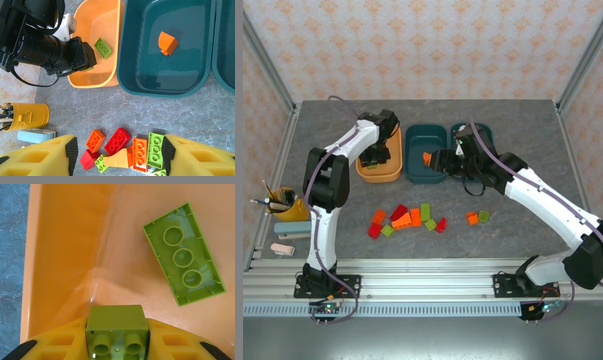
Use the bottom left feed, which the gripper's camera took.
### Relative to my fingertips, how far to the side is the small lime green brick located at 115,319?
left: 0.001 meters

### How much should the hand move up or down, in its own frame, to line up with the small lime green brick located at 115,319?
up: 0.016 meters

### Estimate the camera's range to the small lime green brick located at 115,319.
0.077 meters

